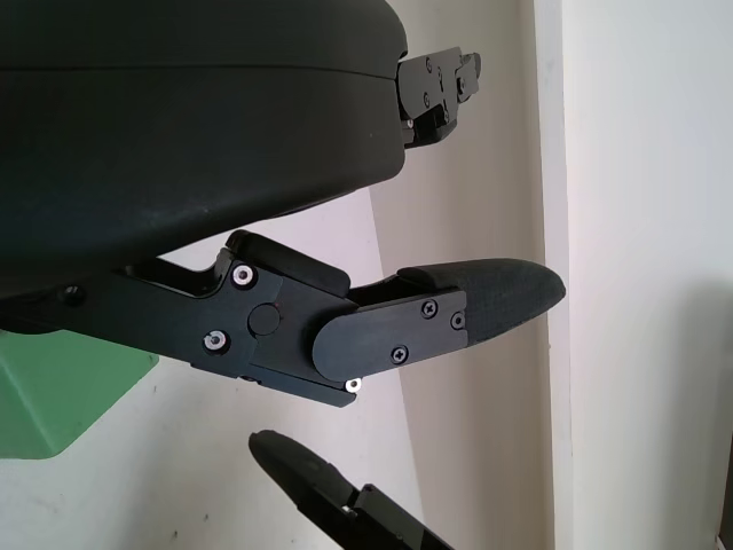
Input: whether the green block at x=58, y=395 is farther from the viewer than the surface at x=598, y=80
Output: No
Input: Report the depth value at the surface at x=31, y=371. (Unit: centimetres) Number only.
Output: 8.3
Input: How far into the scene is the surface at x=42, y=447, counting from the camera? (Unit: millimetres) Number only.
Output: 85
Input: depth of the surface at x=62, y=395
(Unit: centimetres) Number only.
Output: 8.8
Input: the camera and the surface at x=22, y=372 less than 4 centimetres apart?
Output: No
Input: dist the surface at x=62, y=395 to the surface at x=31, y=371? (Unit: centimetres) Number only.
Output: 0.8
